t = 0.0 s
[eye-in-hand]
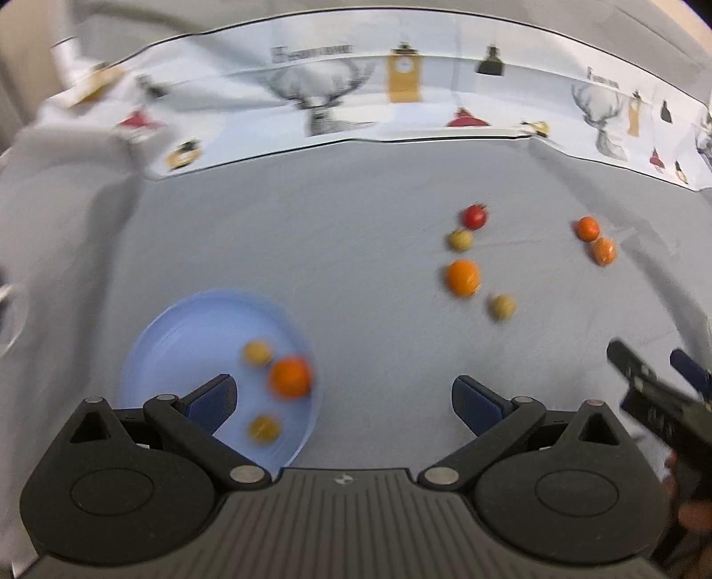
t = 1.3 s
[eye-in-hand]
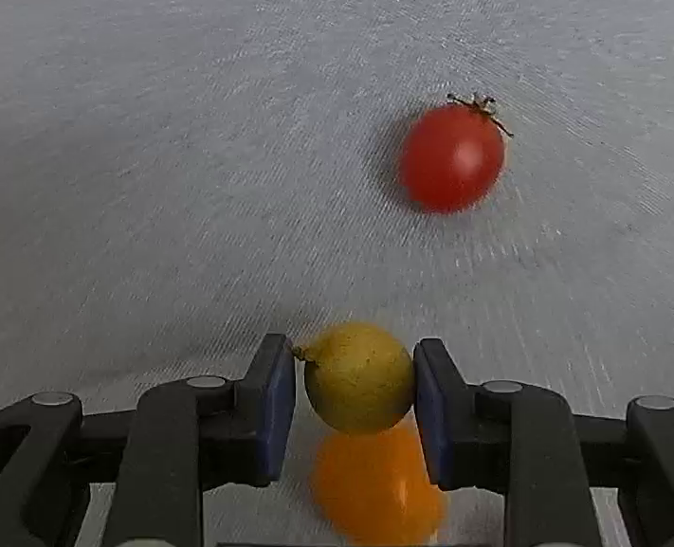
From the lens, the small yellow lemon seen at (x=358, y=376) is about thirteen centimetres away.
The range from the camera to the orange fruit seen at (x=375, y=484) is seventeen centimetres.
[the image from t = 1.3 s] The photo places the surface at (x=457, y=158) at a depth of nineteen centimetres.
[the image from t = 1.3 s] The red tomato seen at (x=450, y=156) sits nineteen centimetres from the camera.
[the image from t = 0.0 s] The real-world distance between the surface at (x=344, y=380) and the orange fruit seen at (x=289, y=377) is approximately six centimetres.
